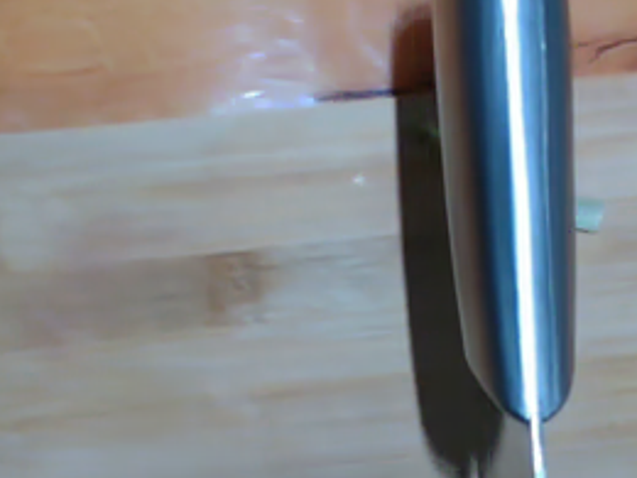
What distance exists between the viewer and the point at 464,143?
18.5cm

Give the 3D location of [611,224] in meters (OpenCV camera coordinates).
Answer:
(0.076, -0.004, 0.288)

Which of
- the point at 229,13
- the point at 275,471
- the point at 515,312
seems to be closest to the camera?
the point at 515,312

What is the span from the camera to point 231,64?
309 mm

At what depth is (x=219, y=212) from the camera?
0.288m

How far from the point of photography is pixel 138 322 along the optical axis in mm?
284

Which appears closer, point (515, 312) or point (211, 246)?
point (515, 312)

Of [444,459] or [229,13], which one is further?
[229,13]

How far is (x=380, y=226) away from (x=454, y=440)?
58 millimetres

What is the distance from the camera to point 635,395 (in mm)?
283

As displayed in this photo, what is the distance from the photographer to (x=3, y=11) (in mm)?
310

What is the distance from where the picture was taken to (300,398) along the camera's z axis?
282 millimetres

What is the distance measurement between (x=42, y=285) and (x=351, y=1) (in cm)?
11.5

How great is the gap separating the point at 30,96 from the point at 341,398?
0.391 feet

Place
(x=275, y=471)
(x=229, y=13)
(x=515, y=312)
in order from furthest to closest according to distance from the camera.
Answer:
(x=229, y=13)
(x=275, y=471)
(x=515, y=312)

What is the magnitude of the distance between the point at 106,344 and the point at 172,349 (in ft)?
0.056

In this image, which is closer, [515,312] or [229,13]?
[515,312]

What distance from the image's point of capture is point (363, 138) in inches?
11.43

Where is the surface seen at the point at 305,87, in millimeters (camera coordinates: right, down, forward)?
(-4, -42, 309)

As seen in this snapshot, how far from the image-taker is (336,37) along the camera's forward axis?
12.24 inches

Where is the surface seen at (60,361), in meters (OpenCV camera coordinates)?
(-0.066, 0.031, 0.283)

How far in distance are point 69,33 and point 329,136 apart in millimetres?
80

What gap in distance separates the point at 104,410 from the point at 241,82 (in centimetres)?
9.7
